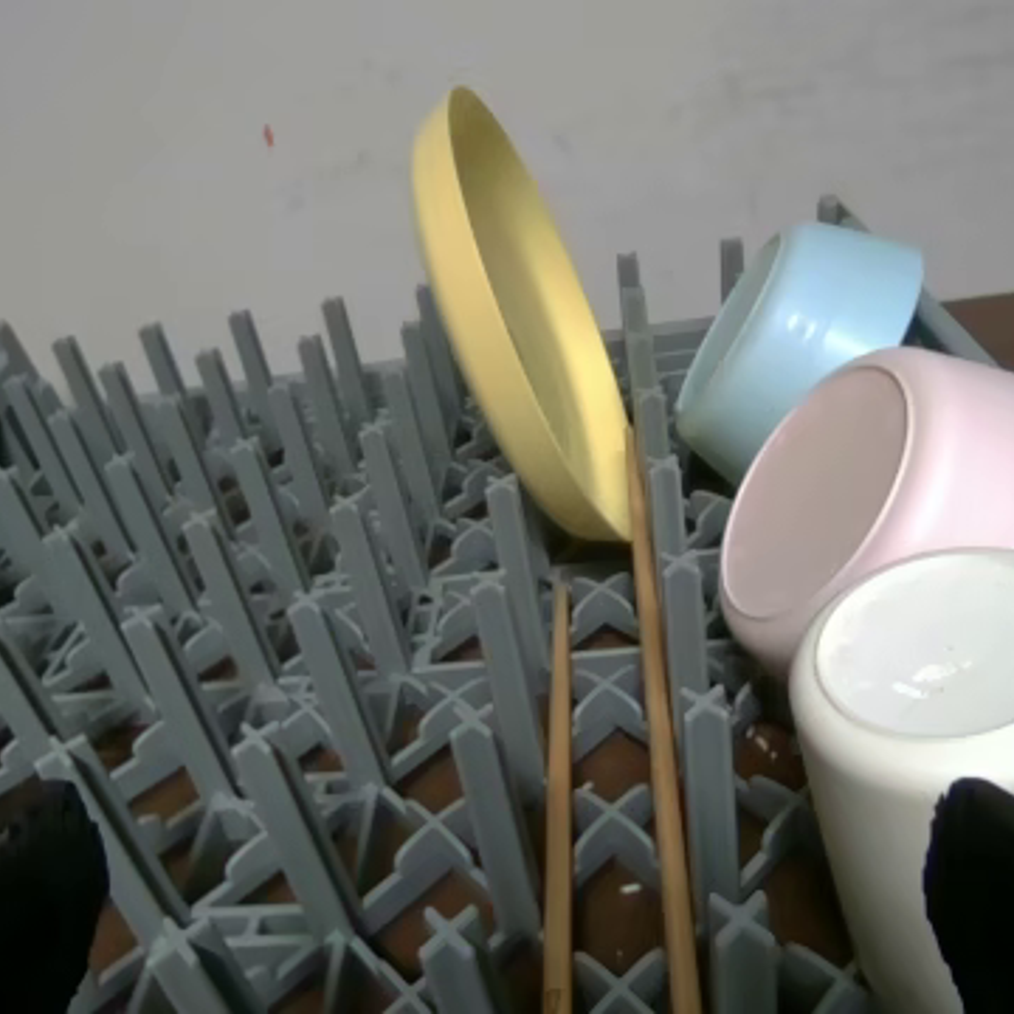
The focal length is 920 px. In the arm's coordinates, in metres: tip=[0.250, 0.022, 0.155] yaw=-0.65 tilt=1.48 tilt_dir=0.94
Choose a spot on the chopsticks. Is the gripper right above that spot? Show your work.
Chopsticks: at (666, 790)
Where the gripper would land: below the picture
Gap right in the picture ≈ 0.026 m
Gap up in the picture ≈ 0.099 m
Picture right, in the arm's axes = (cos(yaw), sin(yaw)) = (cos(-0.65), sin(-0.65)) = (0.796, -0.605)
Picture up, in the arm's axes = (-sin(yaw), cos(yaw)) = (0.605, 0.796)
Move = gap right × picture right + gap up × picture up = 0.026 × (0.796, -0.605) + 0.099 × (0.605, 0.796) = (0.081, 0.063) m
New position = tip + move = (0.250, 0.022) + (0.081, 0.063) = (0.331, 0.085) m
Distance to move = √(0.081² + 0.063²) = 0.103 m
Lined up (within 0.02 m)? 0.103 ≥ 0.02, so no
